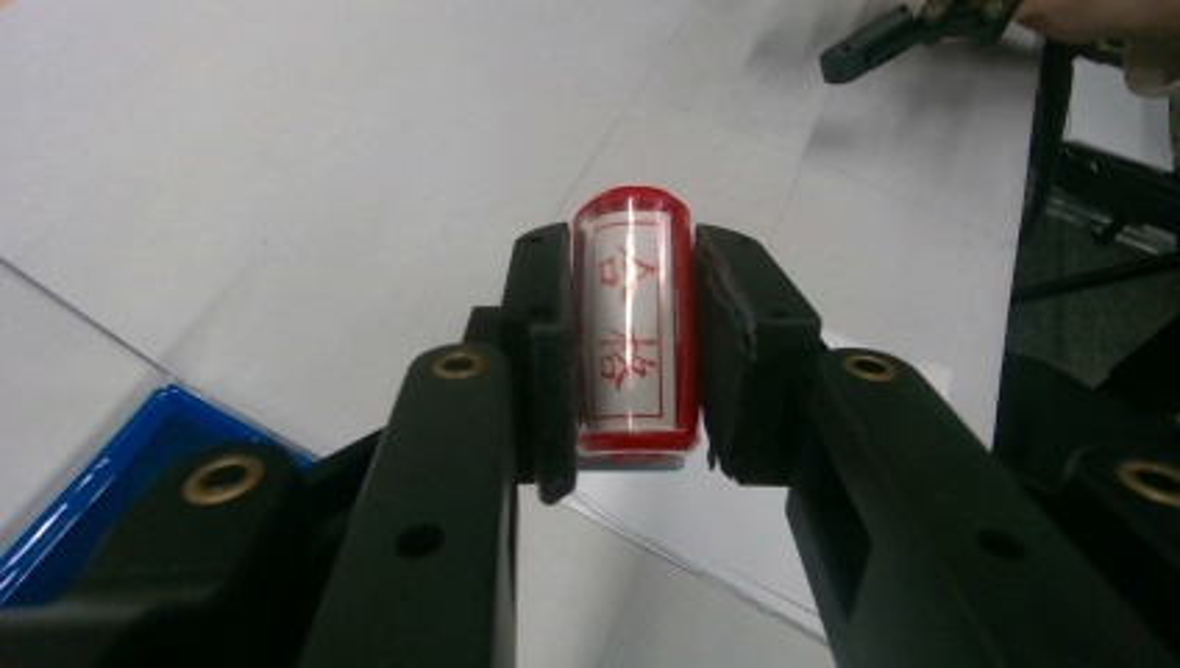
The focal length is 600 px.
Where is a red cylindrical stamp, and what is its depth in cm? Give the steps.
Location: (633, 226)
Opposite edges: (629, 187), (640, 454)
Span in pixels = √((640 − 629)² + (454 − 187)²) = 267 px
Actual span ≈ 4.7 cm
Distance = focal length × actual span / span in pixels = 600 × 4.7 / 267 = 10.6 cm
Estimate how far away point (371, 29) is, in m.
0.314
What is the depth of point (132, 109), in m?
0.274
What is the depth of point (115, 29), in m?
0.299
